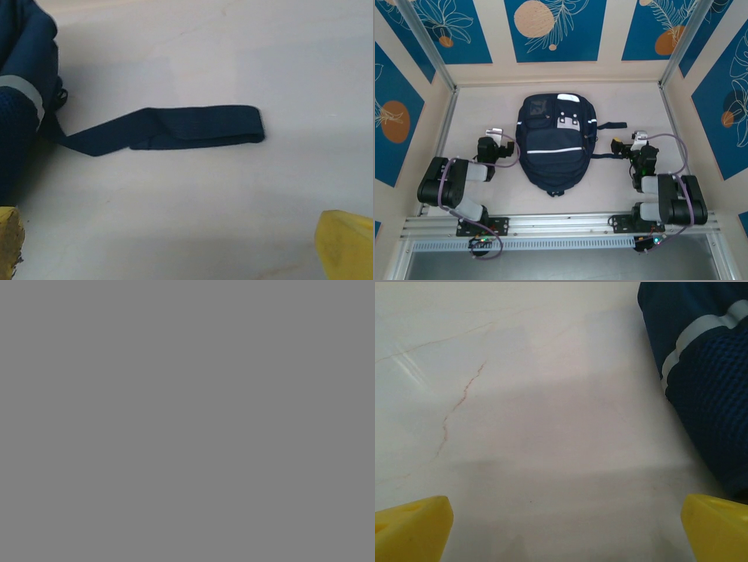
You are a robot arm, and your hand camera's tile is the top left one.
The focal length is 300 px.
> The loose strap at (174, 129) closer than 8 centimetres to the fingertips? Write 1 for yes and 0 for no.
0
